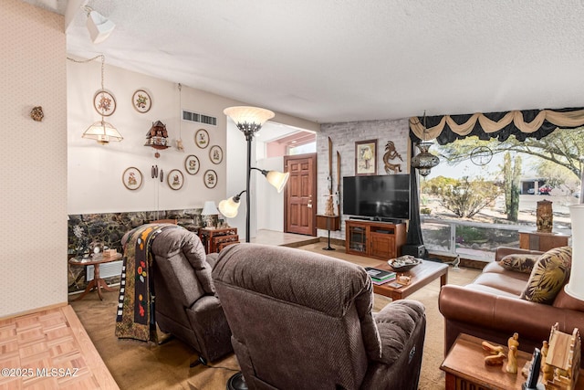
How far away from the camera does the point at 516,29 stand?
242 centimetres

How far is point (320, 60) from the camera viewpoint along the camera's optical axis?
3.22 meters

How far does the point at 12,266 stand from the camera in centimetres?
251

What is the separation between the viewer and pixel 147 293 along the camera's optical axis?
6.81ft

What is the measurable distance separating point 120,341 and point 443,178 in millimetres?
5116

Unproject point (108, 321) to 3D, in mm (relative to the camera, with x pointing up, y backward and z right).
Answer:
(-1173, -2723, -1701)

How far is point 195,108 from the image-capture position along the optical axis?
14.6 feet

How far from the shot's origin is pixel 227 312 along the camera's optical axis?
4.66ft

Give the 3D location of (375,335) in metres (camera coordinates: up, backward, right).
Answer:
(-0.55, -1.16, 0.33)

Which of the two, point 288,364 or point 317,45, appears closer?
point 288,364

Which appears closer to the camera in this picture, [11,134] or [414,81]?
[11,134]

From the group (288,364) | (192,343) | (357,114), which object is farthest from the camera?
(357,114)

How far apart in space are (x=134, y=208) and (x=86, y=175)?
667mm

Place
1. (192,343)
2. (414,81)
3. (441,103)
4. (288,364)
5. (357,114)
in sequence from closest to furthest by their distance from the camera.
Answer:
(288,364) → (192,343) → (414,81) → (441,103) → (357,114)

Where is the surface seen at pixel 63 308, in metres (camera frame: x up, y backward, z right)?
(-1.05, -2.72, -2.11)

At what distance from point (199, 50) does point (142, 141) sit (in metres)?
1.54

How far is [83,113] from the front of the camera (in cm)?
345

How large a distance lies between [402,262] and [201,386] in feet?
7.00

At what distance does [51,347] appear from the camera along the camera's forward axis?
2061 millimetres

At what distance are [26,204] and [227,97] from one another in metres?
3.04

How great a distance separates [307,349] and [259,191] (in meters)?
6.87

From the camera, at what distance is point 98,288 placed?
10.7 feet

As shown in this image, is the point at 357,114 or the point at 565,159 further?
the point at 357,114
